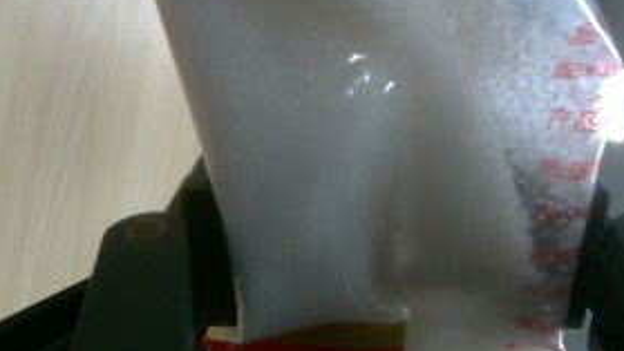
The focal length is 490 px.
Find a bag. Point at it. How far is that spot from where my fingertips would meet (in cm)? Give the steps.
Where the fingertips would meet: pixel (364, 140), depth ≈ 11.2 cm
Bag: pixel (379, 121), depth ≈ 7.4 cm
Ahead = object depth − fingertip depth = 7.4 − 11.2 = -3.8 cm
Right of the fingertips ≈ -0.1 cm
Down from the fingertips ≈ -0.5 cm
Total distance = √(ahead² + right² + down²) = √((-3.8)² + (-0.1)² + (-0.5)²) = 3.8 cm
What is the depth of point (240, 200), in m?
0.077
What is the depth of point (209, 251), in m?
0.079
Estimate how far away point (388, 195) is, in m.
0.077
